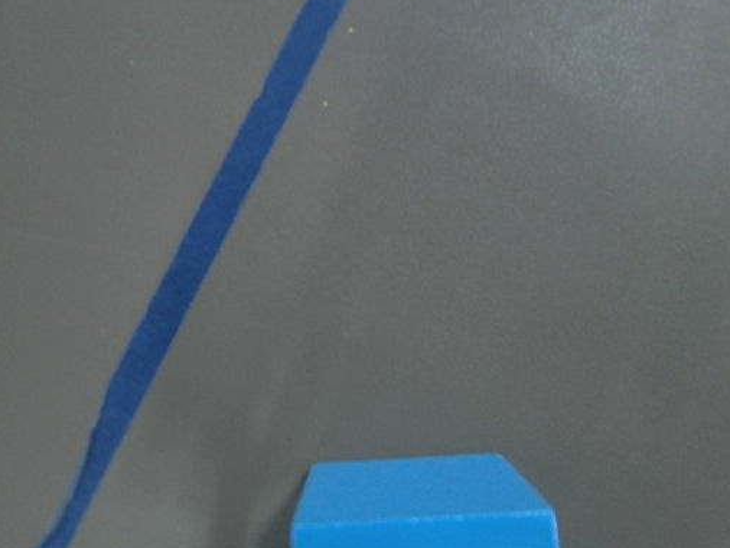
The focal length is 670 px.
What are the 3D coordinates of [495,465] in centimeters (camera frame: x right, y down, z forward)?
(3.0, 4.4, 15.3)

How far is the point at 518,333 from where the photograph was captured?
0.170 meters

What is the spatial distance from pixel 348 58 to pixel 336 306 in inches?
2.54

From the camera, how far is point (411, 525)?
11.3 cm

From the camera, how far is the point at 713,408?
0.556ft

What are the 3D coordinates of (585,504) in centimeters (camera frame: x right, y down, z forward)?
(5.5, 5.8, 16.8)

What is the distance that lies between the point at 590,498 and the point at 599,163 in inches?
3.32

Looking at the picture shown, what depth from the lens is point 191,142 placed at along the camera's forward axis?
0.172 m

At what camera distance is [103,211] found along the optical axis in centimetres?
17.1

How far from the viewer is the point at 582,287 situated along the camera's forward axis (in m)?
0.171

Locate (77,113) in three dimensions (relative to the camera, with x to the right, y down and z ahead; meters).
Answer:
(-0.076, -0.042, 0.172)

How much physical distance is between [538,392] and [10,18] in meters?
0.169

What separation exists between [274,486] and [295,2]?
0.411 feet

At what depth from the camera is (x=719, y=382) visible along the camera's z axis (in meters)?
0.170

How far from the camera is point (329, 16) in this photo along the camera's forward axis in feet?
0.568

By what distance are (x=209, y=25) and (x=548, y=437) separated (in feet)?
0.451

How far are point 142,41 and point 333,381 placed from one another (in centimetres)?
10.2

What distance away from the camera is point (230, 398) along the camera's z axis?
169 mm
